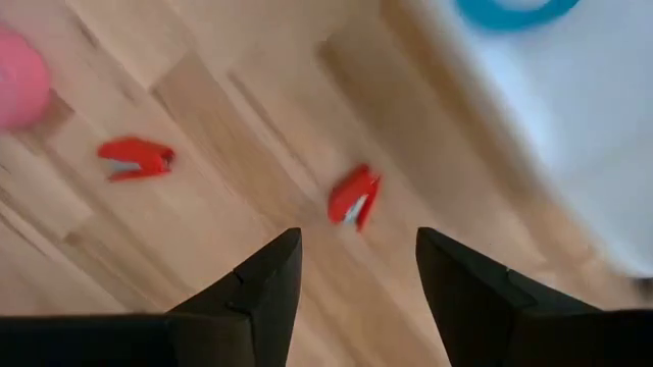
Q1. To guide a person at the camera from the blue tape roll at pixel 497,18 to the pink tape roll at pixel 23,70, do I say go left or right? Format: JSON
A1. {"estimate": "left"}

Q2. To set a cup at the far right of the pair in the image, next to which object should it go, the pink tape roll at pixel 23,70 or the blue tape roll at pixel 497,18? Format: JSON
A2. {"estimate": "the blue tape roll"}

